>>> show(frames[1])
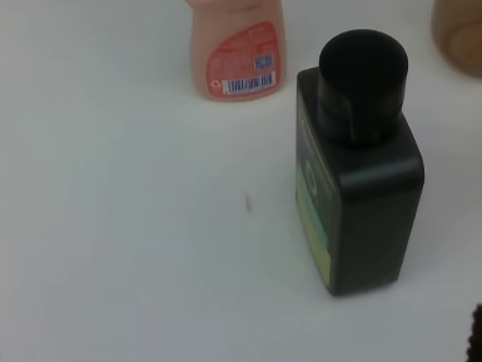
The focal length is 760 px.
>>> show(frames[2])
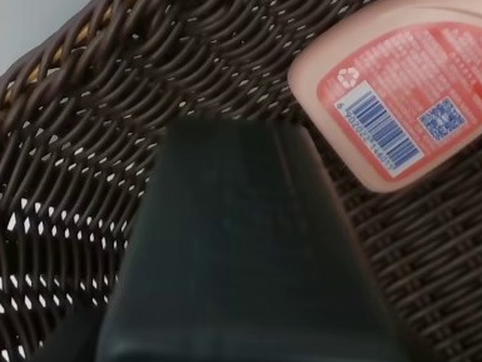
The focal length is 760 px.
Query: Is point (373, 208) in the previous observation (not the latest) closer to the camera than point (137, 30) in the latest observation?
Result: no
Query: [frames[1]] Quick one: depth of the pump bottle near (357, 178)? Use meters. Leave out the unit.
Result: 0.290
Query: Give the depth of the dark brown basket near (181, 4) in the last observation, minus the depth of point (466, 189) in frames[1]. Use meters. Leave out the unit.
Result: -0.185
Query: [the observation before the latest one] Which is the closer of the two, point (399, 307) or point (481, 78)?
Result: point (399, 307)
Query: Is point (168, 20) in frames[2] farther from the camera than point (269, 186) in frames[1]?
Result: no
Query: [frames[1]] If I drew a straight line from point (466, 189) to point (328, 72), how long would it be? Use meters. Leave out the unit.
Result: 0.172
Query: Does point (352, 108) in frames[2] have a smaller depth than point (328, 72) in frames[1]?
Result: yes
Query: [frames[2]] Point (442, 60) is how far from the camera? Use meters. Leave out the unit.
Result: 0.223
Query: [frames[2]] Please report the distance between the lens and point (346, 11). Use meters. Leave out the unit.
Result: 0.249
